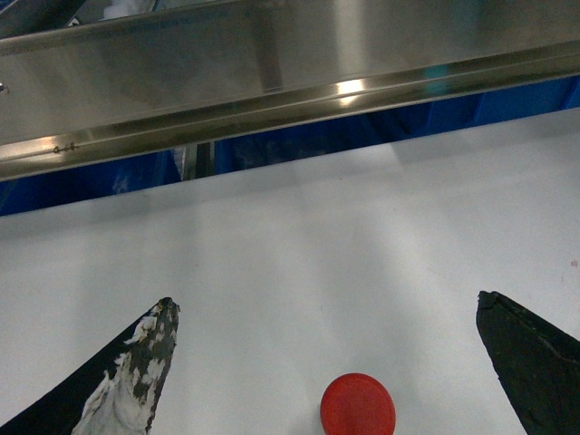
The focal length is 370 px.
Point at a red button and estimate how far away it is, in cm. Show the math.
Location: (357, 407)
Endpoints: (321, 404), (393, 404)
Apparent span = 393 - 321 = 72 px
Actual span ~ 3.6 cm
Depth = focal length * actual span / apparent span = 370 * 3.6 / 72 = 18.5 cm
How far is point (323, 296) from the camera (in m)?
0.298
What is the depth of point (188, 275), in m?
0.317
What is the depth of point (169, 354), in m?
0.096
